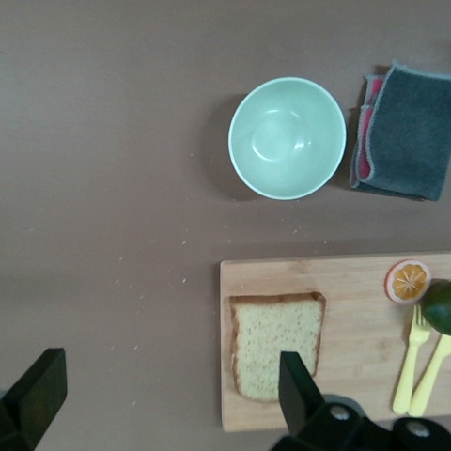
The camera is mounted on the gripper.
<question>Edge to edge, how wide is the blue bowl? Reply in plain English.</question>
<answer>Measured across, the blue bowl comes to 11.8 centimeters.</answer>
<question>Camera-to-cutting board range? Reply in plain English.</question>
<answer>The camera depth at the cutting board is 46.3 centimeters.</answer>
